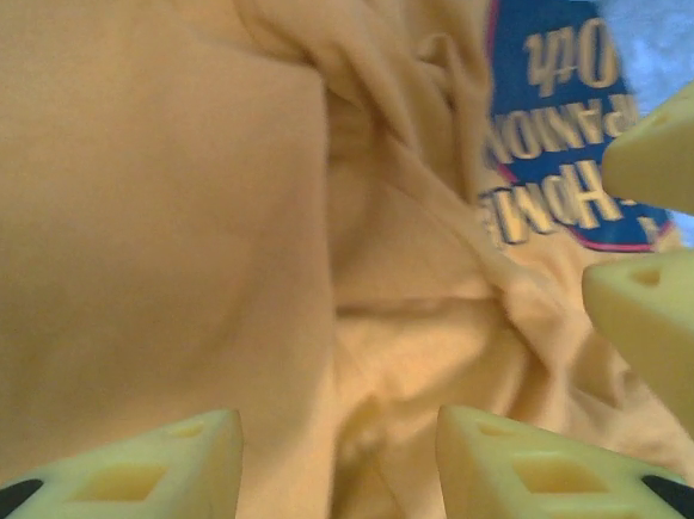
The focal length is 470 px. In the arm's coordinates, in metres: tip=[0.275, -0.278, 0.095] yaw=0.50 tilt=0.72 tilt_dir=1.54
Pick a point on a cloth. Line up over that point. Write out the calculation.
Cloth: pixel (217, 173)
Going straight down, the gripper lands at: (248, 390)
Gap right in the picture: about -0.014 m
Gap up in the picture: about 0.074 m
Picture right, in the arm's axes = (cos(yaw), sin(yaw)) = (cos(0.50), sin(0.50)) = (0.878, 0.479)
Picture up, in the arm's axes = (-sin(yaw), cos(yaw)) = (-0.479, 0.878)
Move = gap right * picture right + gap up * picture up = -0.014 * (0.878, 0.479) + 0.074 * (-0.479, 0.878) = (-0.048, 0.058) m
Target = tip + move = (0.275, -0.278) + (-0.048, 0.058) = (0.227, -0.220) m
Distance to move = sqrt((-0.048)^2 + 0.058^2) = 0.075 m
Lined up to begin with (within 0.02 m)? 0.075 >= 0.02, so no
